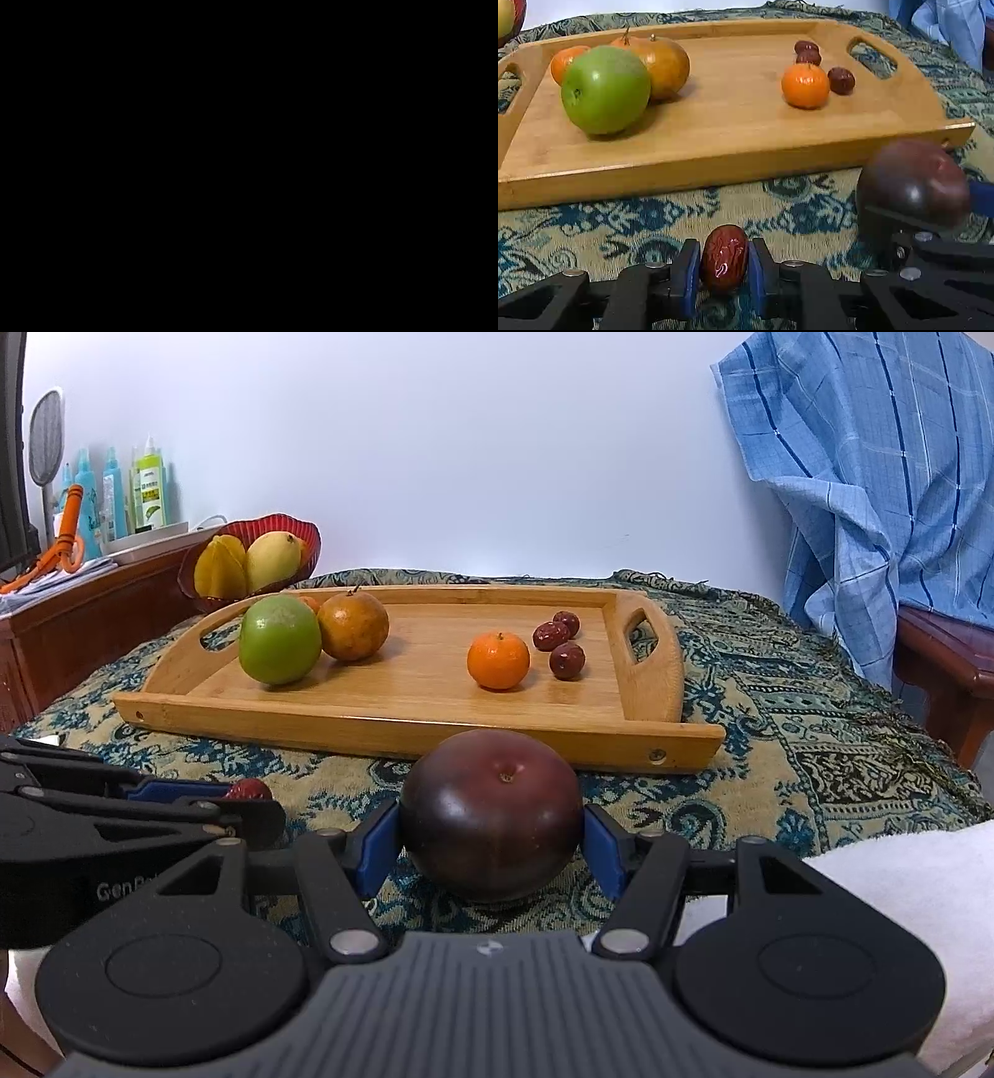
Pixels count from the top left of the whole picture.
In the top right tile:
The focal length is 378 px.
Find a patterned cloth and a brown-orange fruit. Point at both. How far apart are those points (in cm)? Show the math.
Patterned cloth: pixel (637, 221), depth ≈ 20.4 cm
Brown-orange fruit: pixel (664, 65), depth ≈ 26.6 cm
Difference across the image ≈ 10.2 cm
Depth difference = 26.6 − 20.4 = 6.2 cm
Total distance = √(difference across the image² + depth difference²) = √(10.2² + 6.2²) = 11.9 cm
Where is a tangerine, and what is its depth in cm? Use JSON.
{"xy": [805, 85], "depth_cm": 26.9}
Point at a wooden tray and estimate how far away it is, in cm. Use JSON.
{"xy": [688, 161], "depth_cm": 20.5}
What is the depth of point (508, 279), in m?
0.166
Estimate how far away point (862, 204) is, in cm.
18.2
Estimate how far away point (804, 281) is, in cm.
9.3
